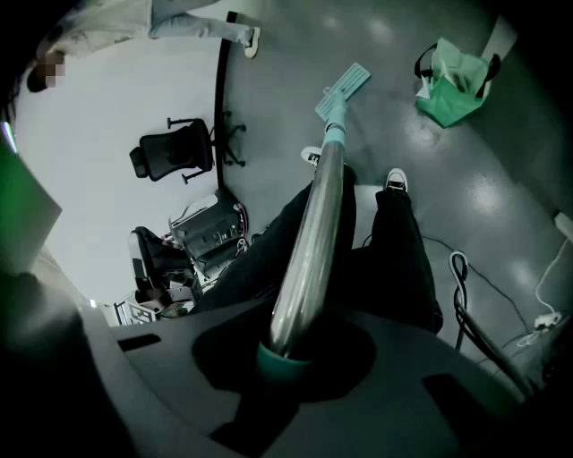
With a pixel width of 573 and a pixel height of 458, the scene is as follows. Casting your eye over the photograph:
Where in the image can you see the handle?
(313,233)

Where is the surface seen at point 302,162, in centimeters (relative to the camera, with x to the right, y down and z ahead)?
(10.3, -48.9, 91.7)

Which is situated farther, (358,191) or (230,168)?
(230,168)

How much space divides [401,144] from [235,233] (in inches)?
85.48

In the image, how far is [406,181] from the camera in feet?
1.66

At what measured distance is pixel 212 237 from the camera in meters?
1.80

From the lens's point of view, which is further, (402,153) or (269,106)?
(269,106)

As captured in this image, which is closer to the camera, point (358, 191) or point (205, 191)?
point (358, 191)

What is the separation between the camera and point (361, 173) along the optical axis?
2.186 ft

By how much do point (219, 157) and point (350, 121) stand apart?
1887mm

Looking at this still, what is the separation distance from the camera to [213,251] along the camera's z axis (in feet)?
7.50

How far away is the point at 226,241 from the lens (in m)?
2.06

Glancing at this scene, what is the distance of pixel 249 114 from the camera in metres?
1.04

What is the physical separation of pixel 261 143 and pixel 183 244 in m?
1.56

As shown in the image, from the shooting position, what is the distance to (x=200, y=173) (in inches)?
51.57

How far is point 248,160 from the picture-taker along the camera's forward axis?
1.37 meters

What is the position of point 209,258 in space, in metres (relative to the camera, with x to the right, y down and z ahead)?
(-1.419, 0.516, 2.247)

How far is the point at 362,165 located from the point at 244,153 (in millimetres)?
1242
